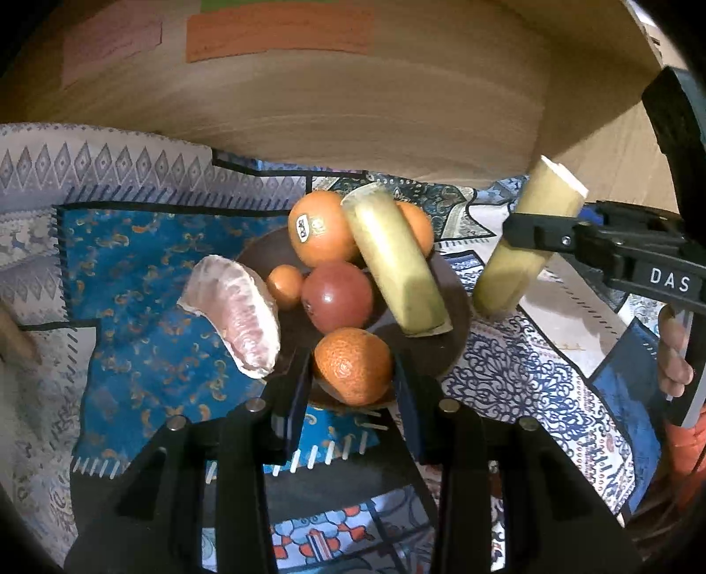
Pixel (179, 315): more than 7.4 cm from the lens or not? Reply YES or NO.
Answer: YES
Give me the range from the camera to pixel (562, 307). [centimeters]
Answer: 23.6 cm
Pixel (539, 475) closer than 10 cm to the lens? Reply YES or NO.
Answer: YES
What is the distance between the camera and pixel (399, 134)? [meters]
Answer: 0.303 m
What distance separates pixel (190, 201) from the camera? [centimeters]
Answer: 19.3 cm
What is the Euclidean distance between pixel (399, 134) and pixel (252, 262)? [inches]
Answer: 9.4 in
